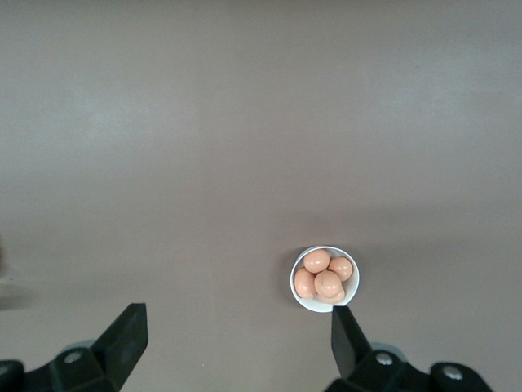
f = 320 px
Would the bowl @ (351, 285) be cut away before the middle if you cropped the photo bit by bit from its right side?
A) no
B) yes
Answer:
B
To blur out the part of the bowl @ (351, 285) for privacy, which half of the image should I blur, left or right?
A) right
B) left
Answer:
A
